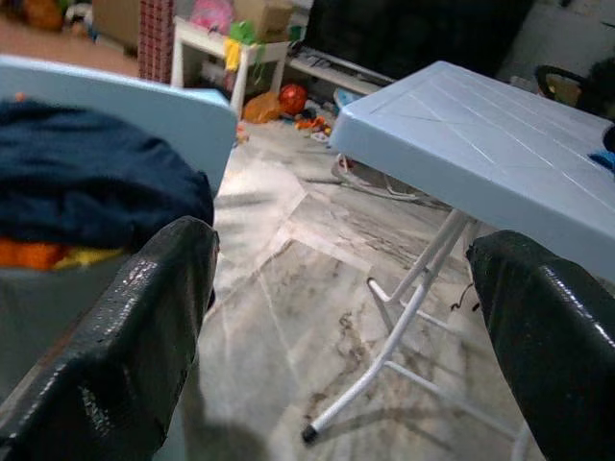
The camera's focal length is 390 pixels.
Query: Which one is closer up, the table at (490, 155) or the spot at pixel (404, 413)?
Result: The table at (490, 155)
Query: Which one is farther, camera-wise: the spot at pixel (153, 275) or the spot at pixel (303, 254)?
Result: The spot at pixel (303, 254)
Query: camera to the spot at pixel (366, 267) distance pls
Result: 136.1 cm
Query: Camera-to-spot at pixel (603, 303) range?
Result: 6.5 cm
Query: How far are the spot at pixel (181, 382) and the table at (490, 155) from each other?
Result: 44.3 cm
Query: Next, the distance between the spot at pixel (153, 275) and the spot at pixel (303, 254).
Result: 126.5 cm
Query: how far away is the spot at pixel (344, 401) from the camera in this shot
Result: 85.2 cm
